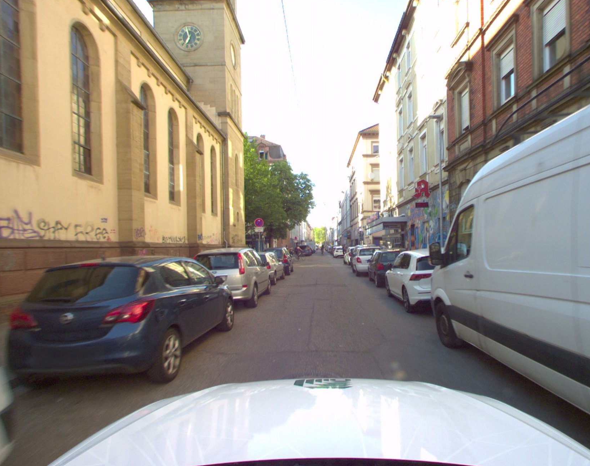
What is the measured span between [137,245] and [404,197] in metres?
17.3

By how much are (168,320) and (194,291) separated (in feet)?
3.20

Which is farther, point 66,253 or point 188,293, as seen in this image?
point 66,253

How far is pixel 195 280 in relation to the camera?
530 centimetres

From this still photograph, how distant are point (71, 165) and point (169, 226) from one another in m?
6.14

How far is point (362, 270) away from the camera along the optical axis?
1738 centimetres

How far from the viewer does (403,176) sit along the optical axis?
960 inches

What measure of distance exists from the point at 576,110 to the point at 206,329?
16.6 feet

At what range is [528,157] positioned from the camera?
304 centimetres

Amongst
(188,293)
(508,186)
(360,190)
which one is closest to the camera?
(508,186)

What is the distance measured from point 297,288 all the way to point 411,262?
17.9ft

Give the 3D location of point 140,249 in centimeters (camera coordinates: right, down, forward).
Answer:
(-514, 55, 1202)

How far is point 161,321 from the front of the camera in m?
3.98

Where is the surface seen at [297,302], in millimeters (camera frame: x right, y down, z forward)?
(84, 1860, 9276)

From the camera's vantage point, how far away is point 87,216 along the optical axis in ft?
34.3

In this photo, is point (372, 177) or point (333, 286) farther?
point (372, 177)

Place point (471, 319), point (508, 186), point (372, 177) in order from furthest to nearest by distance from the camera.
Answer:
point (372, 177) > point (471, 319) > point (508, 186)

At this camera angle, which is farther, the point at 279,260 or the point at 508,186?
the point at 279,260

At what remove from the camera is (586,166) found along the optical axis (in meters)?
2.33

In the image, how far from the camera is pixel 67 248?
942 cm

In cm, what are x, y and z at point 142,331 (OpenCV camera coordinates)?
(-163, 105, 382)

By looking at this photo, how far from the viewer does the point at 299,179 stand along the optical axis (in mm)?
42328

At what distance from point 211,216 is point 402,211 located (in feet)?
42.4
